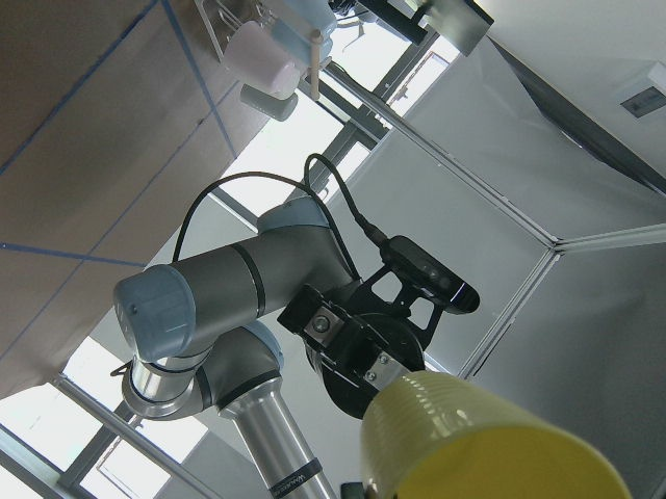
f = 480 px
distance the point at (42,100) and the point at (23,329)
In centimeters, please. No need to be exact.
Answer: About 56 centimeters.
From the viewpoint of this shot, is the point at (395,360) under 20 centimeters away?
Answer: No.
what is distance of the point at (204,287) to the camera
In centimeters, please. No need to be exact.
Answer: About 41 centimeters.
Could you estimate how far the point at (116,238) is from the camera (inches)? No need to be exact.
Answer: About 40 inches.
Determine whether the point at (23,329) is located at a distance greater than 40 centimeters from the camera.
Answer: Yes.
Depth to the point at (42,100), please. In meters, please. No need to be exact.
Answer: About 0.55 meters.
